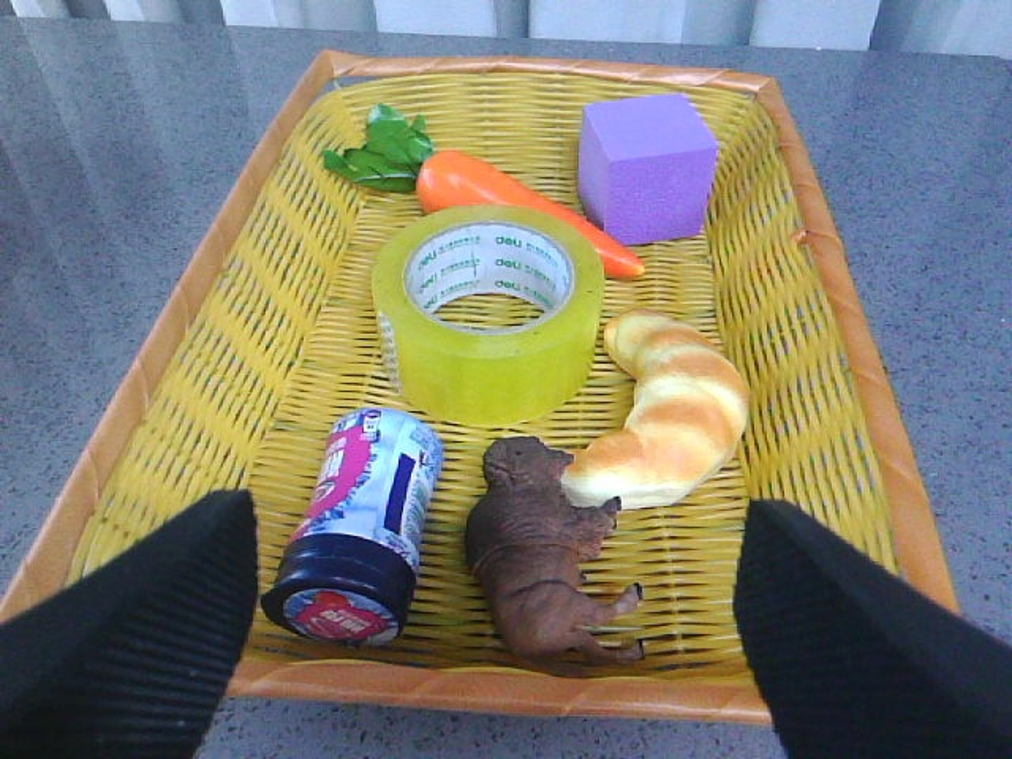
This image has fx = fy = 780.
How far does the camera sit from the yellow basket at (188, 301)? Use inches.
12.7 inches, roughly.

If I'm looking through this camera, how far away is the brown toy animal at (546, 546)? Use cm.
It's about 28.9 centimeters away.

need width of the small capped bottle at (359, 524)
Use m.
Probably around 0.042 meters.

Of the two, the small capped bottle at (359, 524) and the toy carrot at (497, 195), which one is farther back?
I'd go with the toy carrot.

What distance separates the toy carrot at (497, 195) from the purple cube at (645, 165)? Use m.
I'd say 0.082 meters.

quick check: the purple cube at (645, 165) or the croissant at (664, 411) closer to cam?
The croissant is nearer.

